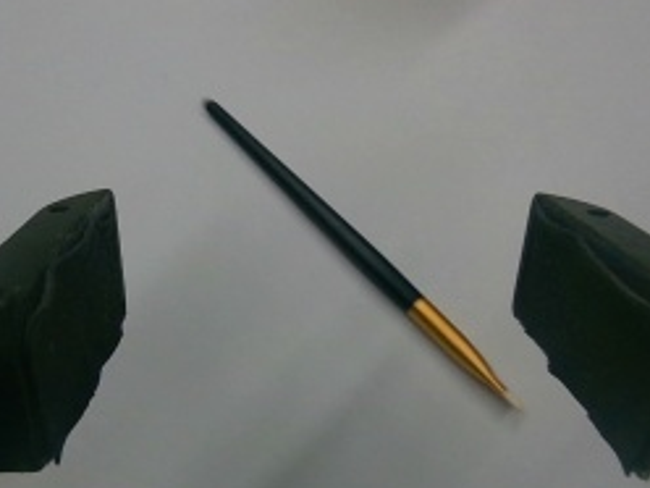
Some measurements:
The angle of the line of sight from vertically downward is 31 deg.
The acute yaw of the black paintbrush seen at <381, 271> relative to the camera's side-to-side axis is 45 deg.
